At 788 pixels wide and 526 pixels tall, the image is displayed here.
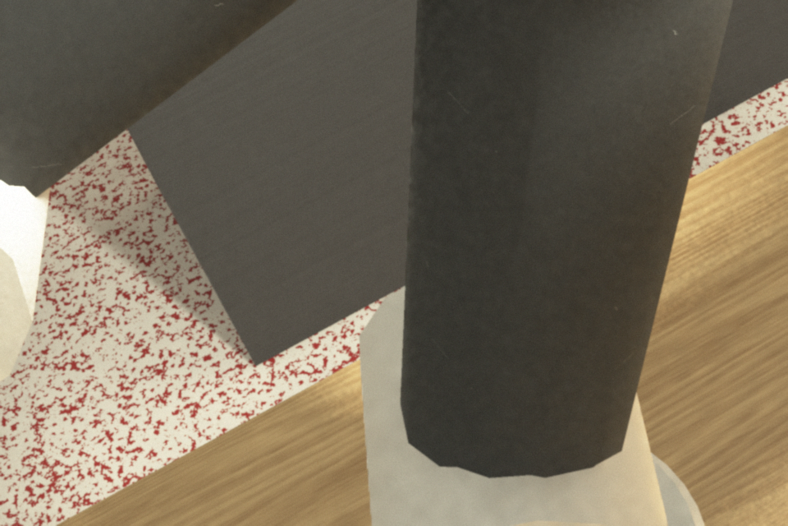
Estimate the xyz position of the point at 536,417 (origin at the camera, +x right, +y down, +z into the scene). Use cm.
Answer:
(4.6, 4.9, 44.8)

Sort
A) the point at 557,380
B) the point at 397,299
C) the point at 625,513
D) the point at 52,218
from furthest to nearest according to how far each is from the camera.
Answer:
the point at 52,218 → the point at 397,299 → the point at 625,513 → the point at 557,380

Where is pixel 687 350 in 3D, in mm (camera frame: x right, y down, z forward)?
(144, 43, 687)

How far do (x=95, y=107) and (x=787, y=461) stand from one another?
40.5 cm

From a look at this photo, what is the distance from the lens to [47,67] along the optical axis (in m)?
0.330

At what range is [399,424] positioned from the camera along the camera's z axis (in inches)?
20.10

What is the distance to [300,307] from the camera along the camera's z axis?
5.025ft

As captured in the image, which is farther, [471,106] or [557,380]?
[557,380]

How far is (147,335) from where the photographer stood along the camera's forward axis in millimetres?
1635

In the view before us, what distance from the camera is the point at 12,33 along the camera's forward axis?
0.324 m

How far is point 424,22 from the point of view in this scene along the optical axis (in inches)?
14.66

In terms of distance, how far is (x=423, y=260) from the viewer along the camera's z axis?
1.403 feet

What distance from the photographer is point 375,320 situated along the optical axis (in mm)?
556

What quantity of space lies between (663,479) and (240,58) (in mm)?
788

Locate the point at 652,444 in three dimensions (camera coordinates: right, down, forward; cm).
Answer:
(12.2, 8.5, 65.8)

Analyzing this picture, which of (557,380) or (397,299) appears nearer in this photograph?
(557,380)

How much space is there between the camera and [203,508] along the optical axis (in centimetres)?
69.6

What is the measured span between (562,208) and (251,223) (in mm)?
1064

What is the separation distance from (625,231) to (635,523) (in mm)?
131

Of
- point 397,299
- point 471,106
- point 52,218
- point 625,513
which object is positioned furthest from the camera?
point 52,218

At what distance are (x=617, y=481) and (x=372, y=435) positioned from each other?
0.321 ft

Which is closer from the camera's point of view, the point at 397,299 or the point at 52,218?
the point at 397,299

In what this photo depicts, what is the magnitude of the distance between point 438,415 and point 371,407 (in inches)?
2.90
